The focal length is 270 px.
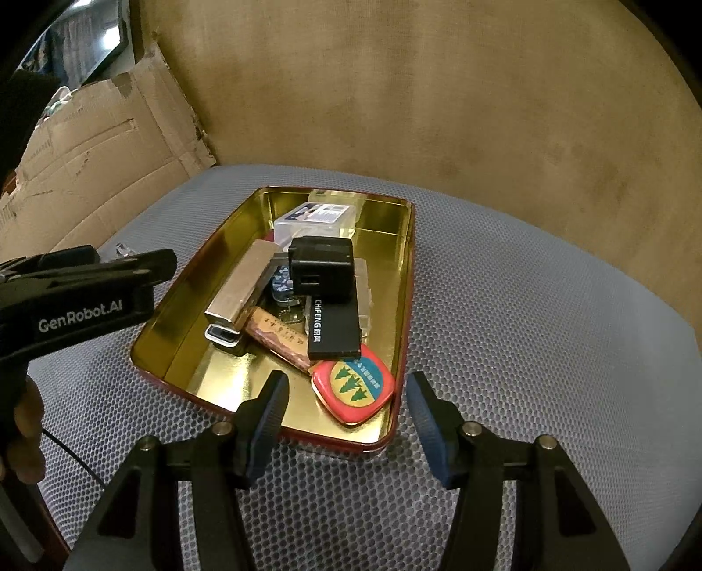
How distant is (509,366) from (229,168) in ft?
1.663

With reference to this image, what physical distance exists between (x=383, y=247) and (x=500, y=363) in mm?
160

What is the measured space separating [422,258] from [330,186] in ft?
0.575

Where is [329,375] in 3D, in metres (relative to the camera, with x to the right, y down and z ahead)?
(-0.013, 0.049, 0.160)

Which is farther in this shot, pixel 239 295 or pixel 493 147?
pixel 493 147

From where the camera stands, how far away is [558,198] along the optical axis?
267mm

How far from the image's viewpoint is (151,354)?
0.152m

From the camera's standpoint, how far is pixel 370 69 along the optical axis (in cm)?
23.9

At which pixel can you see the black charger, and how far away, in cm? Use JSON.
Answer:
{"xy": [323, 268], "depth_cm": 17.0}

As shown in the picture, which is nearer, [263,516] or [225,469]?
[225,469]

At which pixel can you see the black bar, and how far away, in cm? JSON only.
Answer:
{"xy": [334, 327], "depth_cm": 17.1}

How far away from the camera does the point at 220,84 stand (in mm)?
295

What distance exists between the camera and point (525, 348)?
7.83 inches

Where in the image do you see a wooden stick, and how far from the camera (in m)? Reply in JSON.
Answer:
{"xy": [277, 336], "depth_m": 0.186}

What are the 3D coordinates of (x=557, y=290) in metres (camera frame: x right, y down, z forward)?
(0.241, -0.008, 0.244)

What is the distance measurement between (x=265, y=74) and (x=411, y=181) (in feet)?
0.901

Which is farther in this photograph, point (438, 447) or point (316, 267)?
point (316, 267)

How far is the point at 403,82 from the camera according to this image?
24.1cm

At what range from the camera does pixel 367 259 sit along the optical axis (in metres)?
0.259

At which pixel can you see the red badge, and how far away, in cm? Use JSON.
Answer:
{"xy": [353, 384], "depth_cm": 15.9}

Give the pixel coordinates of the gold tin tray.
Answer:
(397, 281)

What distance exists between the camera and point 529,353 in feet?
0.643
